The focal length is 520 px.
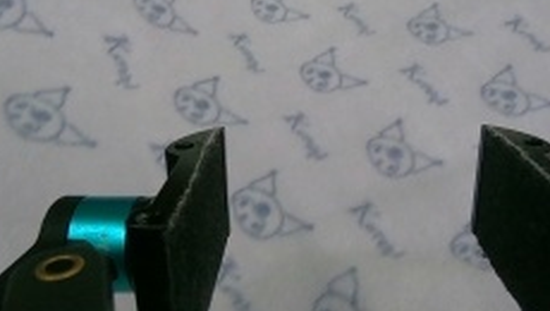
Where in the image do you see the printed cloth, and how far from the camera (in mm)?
(331, 77), 233 mm

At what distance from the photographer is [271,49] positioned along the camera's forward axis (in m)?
0.248

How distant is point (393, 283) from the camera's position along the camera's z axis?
175 mm

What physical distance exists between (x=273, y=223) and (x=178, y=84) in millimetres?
86

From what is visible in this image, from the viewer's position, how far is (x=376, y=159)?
8.07 inches

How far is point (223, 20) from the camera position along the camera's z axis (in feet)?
0.863

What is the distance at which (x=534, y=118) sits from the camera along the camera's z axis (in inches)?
8.25

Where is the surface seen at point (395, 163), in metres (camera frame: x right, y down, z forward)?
(0.048, 0.003, 0.203)

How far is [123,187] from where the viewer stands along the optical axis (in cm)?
20.9

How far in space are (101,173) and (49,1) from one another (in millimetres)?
130

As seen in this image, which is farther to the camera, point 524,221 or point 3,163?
point 3,163

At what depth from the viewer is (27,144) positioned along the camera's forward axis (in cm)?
22.9

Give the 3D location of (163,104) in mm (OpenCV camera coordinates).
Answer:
(-49, -23, 234)

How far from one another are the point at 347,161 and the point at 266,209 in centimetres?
3.8

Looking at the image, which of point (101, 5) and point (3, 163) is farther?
point (101, 5)

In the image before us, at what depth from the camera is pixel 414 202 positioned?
193mm

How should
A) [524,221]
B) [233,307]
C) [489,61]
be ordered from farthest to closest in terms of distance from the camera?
1. [489,61]
2. [233,307]
3. [524,221]

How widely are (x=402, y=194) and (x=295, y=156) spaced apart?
0.148 ft
